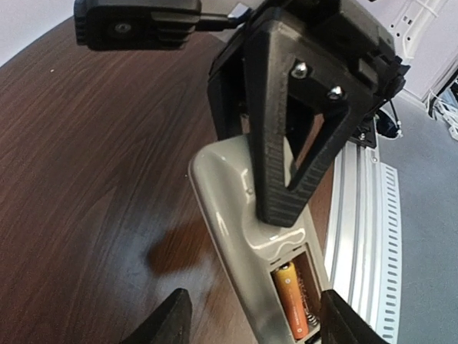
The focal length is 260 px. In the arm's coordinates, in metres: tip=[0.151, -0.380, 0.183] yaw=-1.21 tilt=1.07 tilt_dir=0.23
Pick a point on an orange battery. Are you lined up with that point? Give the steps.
Orange battery: pixel (286, 280)
Where the gripper would land if lowered vertically: (250, 305)
Offset right in the image: about 0.016 m
Offset up in the image: about 0.011 m
Image right, in the arm's axes = (cos(yaw), sin(yaw)) = (cos(-1.21), sin(-1.21)) = (0.353, -0.936)
Image up, in the arm's axes = (-sin(yaw), cos(yaw)) = (0.936, 0.353)
Move = offset right * image right + offset up * image up = 0.016 * (0.353, -0.936) + 0.011 * (0.936, 0.353) = (0.016, -0.011) m
Target = tip + move = (0.151, -0.380) + (0.016, -0.011) = (0.167, -0.391) m
Length of the move = sqrt(0.016^2 + (-0.011)^2) = 0.019 m
Lined up (within 0.02 m)? 0.019 < 0.02, so yes
